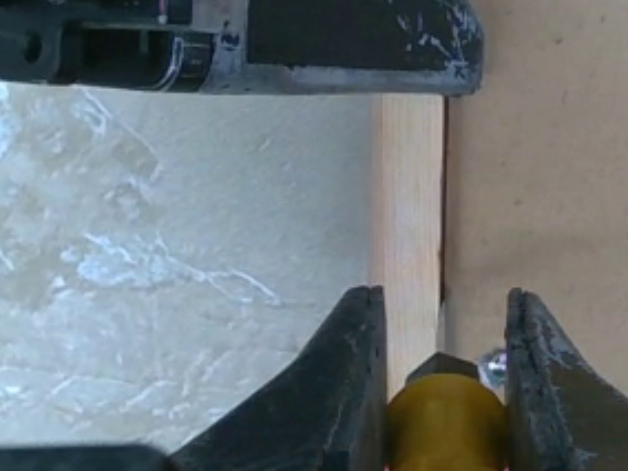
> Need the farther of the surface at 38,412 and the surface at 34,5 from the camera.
surface at 38,412
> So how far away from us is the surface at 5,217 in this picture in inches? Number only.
8.8
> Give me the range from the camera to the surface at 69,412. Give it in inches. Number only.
9.1
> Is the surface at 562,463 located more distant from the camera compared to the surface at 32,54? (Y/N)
N
